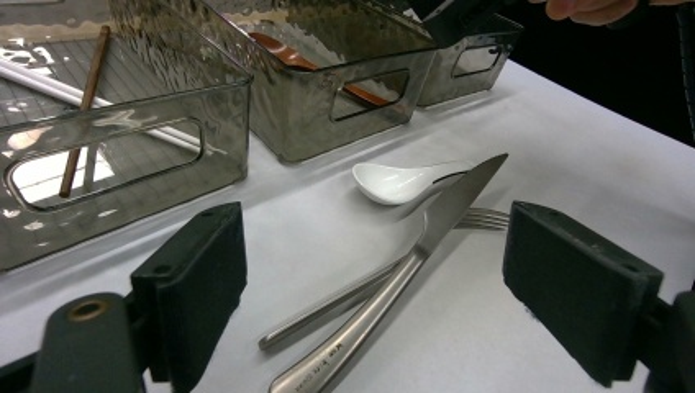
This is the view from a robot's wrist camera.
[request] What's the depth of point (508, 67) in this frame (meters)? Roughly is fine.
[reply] 0.52 meters.
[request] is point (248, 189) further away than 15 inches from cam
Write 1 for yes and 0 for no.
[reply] 0
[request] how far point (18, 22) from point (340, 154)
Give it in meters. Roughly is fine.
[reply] 0.30 meters.
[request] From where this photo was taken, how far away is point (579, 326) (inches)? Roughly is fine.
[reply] 3 inches.
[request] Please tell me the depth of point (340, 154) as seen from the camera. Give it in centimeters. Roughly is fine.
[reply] 29 centimeters.
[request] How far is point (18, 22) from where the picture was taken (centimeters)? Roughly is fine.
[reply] 31 centimeters.
